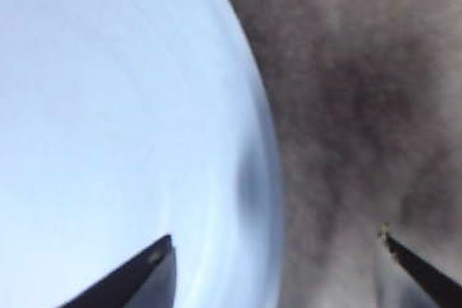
Question: Still short of the wide light blue plastic plate at (25, 91) after the jaws advance 8 cm straight ahead? Yes or no?
Answer: No.

Question: How far should the hand move laterally to line up with the wide light blue plastic plate at (25, 91) (centimetres)? A rough figure will do.
Answer: Left: 8 cm.

Question: As the gripper's camera sees it, which way, up or down, to aim at the wide light blue plastic plate at (25, 91)?
Answer: Up.

